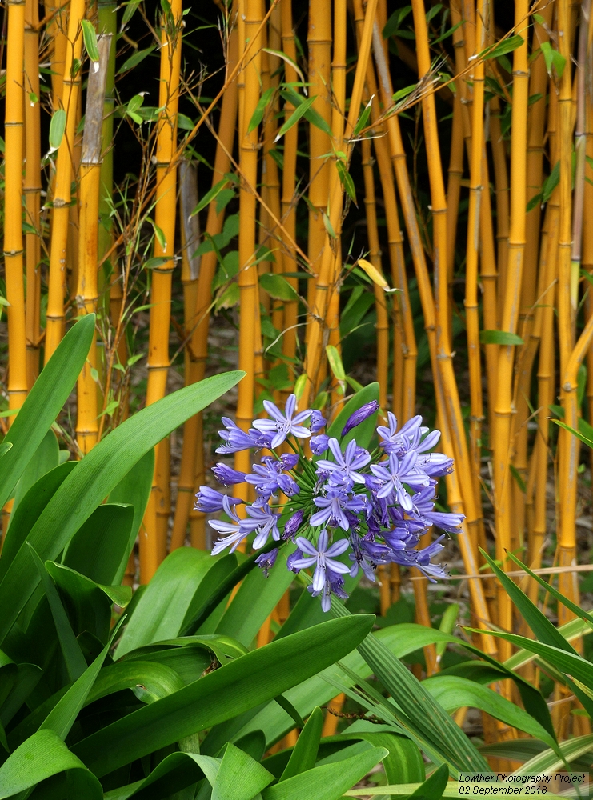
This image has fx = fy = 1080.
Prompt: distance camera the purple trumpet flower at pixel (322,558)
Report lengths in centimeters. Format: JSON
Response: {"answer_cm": 74.0}

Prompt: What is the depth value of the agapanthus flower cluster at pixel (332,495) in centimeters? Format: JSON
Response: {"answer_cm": 72.7}

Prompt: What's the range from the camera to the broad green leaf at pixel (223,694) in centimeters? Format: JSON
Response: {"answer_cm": 78.8}

